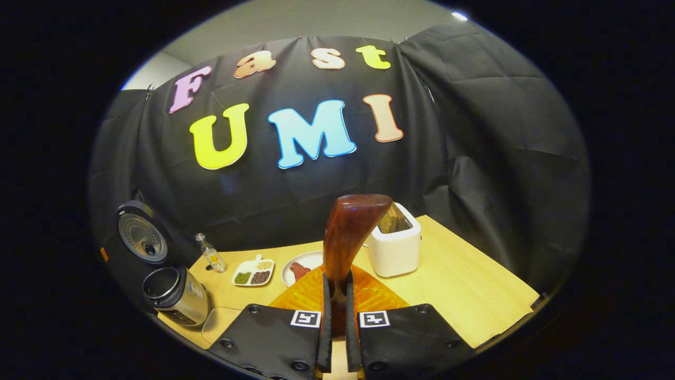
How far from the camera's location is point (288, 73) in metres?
0.642

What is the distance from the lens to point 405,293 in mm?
328

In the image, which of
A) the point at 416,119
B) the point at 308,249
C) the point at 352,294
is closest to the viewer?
the point at 352,294

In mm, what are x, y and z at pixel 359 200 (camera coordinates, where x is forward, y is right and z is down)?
(86, 11, 4)

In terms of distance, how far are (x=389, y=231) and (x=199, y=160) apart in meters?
0.864

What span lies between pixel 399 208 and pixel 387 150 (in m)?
0.507

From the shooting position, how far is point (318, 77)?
0.686 meters

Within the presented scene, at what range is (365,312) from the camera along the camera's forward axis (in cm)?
6.4

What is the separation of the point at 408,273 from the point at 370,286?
0.395 metres

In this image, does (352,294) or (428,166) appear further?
(428,166)

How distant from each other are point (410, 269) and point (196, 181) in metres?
0.957

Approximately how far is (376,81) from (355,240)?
3.429ft

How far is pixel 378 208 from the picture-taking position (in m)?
0.084

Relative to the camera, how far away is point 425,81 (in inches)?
28.50

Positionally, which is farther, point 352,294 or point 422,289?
point 422,289

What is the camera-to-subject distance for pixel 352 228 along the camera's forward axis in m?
0.084

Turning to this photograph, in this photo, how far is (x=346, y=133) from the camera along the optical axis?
0.762 m

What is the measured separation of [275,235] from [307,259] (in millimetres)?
308

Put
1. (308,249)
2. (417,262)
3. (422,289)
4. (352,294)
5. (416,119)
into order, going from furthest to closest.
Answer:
1. (416,119)
2. (308,249)
3. (417,262)
4. (422,289)
5. (352,294)

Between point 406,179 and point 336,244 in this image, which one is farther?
point 406,179

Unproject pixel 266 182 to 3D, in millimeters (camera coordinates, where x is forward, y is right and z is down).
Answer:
(718, -325, -58)

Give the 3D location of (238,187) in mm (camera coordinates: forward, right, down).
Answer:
(684, -459, -32)

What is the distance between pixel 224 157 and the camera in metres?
0.626
